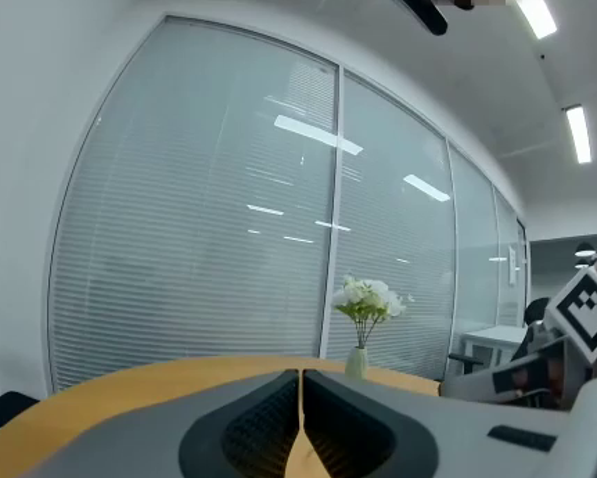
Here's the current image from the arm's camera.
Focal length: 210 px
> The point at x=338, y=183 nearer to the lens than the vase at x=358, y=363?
no
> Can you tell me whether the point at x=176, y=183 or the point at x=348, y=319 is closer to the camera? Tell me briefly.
the point at x=176, y=183
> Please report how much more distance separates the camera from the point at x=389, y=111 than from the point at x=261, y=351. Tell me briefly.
My estimate is 21 inches.
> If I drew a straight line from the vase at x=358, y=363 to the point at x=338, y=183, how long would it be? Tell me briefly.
Around 30 inches.
